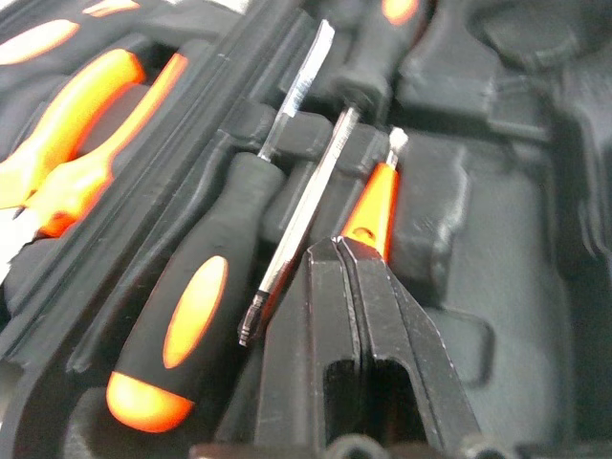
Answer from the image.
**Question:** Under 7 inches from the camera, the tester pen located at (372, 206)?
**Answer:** Yes

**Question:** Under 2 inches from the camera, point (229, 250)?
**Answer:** No

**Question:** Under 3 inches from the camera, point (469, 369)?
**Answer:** No

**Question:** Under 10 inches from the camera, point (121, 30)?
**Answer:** Yes

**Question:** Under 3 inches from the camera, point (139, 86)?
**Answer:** No

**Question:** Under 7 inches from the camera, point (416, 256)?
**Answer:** Yes

